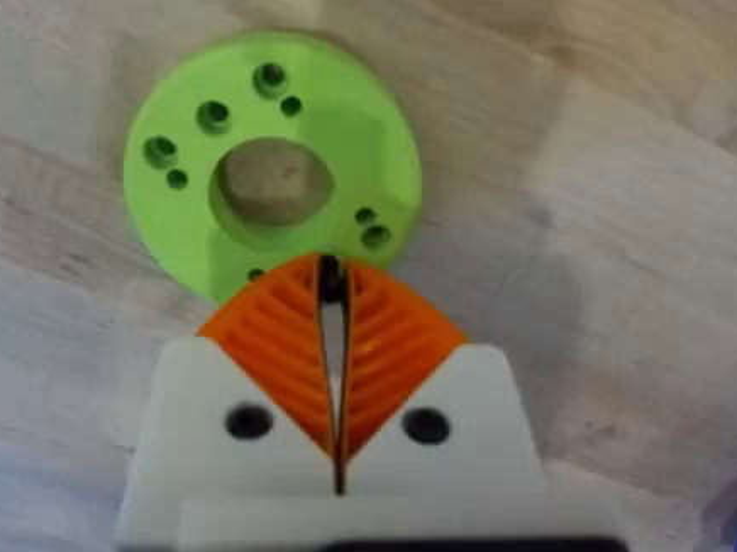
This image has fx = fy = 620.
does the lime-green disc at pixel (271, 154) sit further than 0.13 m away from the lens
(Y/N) Y
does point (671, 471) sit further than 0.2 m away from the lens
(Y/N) Y
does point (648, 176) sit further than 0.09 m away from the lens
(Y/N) Y
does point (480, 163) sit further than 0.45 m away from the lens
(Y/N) N
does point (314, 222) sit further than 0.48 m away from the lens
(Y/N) N
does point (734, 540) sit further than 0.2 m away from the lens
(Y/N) Y
